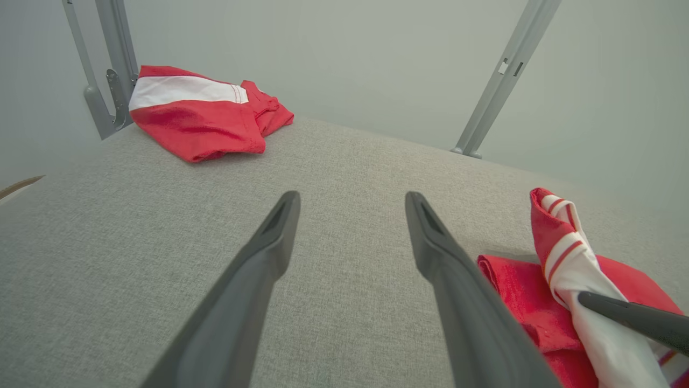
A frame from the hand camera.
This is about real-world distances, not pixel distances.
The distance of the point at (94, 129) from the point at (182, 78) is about 0.536 m.
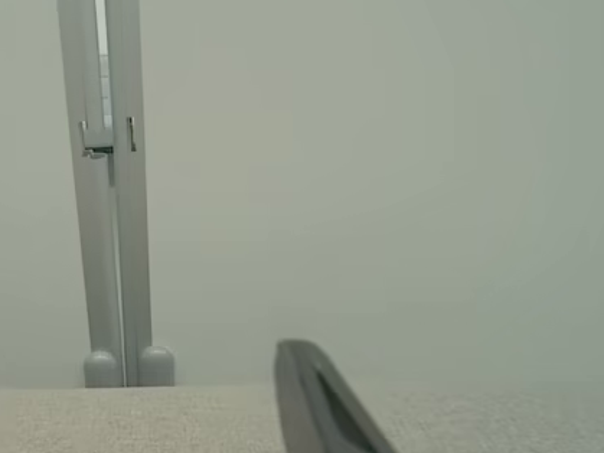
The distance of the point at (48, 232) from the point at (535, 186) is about 0.504 m.
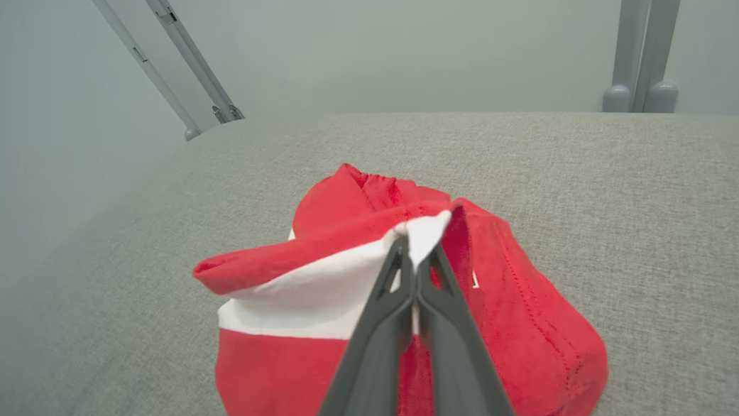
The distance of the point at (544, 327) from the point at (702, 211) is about 0.147 m.
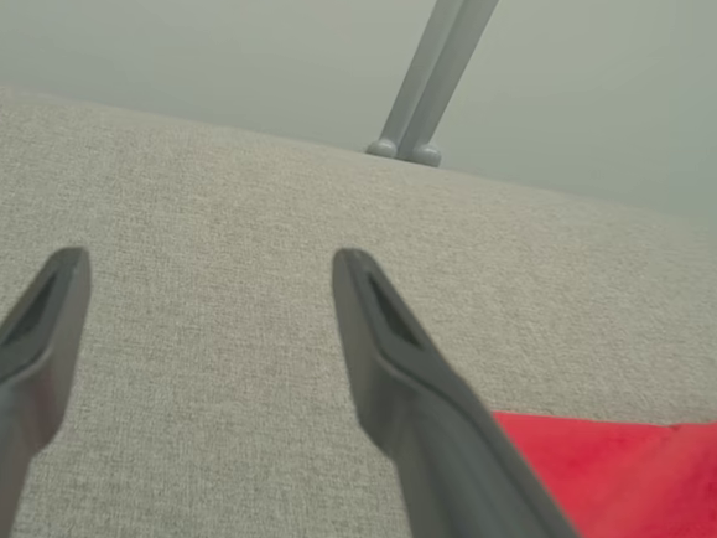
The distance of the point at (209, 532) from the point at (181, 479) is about 0.020 m.
